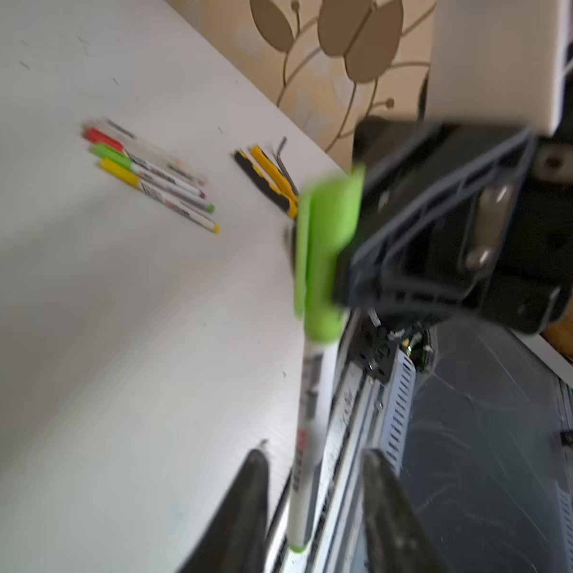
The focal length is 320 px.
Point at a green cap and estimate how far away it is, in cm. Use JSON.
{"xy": [329, 201], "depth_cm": 7.2}
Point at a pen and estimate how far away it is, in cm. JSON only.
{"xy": [106, 164], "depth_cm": 36.0}
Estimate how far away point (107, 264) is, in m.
0.319
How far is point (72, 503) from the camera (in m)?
0.232
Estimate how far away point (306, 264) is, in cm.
7.9
